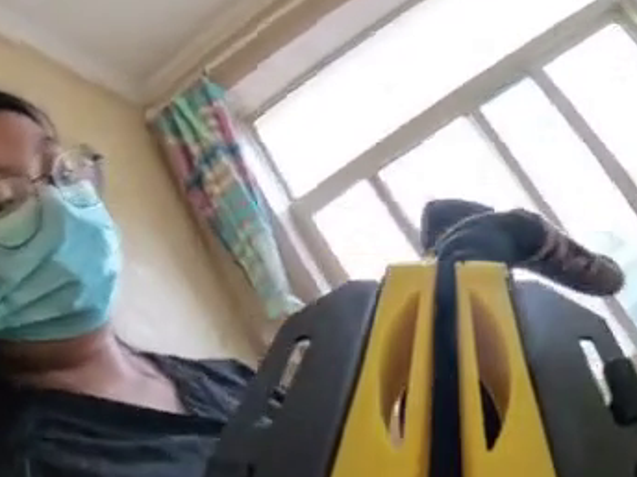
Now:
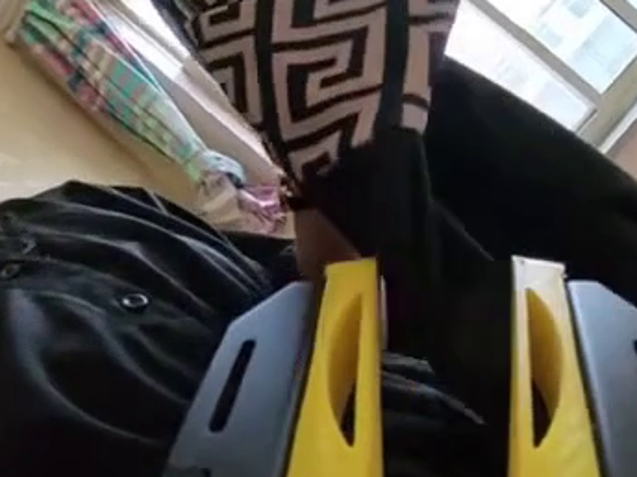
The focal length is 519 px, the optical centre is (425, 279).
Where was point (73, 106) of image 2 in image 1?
[184, 204]
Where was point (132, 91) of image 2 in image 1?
[242, 216]
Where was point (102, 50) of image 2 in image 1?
[228, 170]
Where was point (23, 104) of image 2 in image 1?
[140, 188]
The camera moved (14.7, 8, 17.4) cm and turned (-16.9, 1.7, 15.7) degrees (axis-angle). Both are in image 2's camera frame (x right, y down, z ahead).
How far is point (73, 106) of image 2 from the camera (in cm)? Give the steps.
Match in image 1: (184, 204)
Lens distortion: too large to triangulate
Depth by eye ≈ 158.5 cm
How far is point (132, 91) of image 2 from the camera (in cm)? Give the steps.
Match in image 1: (242, 216)
Lens distortion: too large to triangulate
Depth by eye ≈ 150.0 cm
